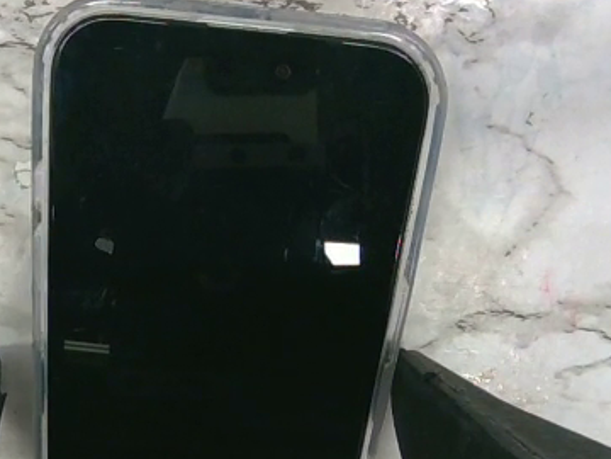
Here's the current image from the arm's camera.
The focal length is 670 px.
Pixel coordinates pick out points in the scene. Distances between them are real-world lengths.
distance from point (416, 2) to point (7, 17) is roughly three inches
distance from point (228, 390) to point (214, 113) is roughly two inches
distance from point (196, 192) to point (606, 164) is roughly three inches
